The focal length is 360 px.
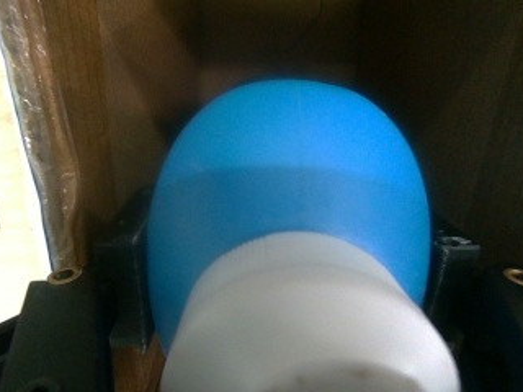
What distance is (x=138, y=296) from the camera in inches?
3.02

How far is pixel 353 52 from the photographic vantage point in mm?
215

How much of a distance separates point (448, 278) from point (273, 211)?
0.043 meters

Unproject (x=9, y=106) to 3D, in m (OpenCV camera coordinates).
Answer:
(-0.175, -0.062, 0.230)

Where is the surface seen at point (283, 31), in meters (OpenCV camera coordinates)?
(0.013, -0.097, 0.211)

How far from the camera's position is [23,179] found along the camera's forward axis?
0.248m

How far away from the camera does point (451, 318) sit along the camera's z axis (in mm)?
84

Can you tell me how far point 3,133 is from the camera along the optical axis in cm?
23.6

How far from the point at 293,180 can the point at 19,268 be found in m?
0.297

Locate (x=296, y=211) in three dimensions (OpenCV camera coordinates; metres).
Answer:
(0.007, 0.003, 0.070)

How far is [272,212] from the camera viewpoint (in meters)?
0.070

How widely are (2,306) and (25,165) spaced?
13.6cm

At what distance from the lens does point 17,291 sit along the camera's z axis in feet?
0.926

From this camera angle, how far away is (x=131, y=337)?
7.9cm

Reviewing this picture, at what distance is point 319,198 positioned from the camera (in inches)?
2.81
